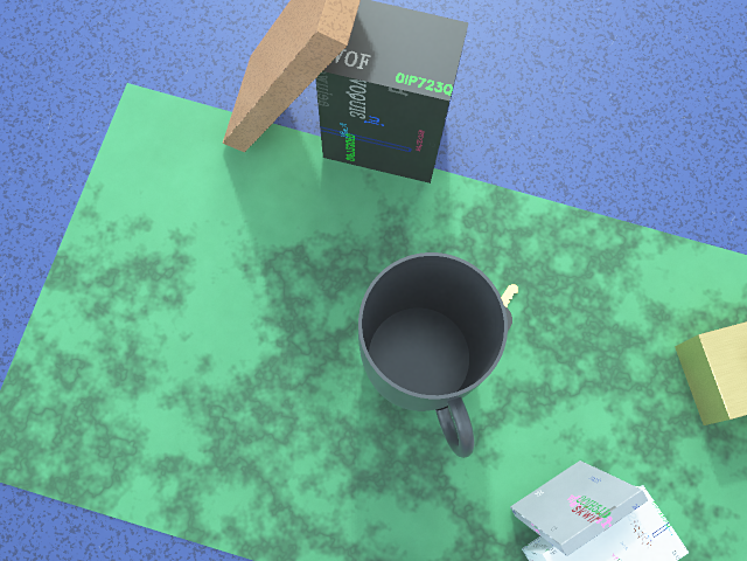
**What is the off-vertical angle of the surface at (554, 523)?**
17°

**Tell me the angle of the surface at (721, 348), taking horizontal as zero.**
0°

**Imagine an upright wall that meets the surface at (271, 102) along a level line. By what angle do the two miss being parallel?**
0°

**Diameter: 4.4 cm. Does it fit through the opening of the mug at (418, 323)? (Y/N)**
Y

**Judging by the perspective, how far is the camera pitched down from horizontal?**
75°

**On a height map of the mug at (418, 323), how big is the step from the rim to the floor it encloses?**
11.6 cm

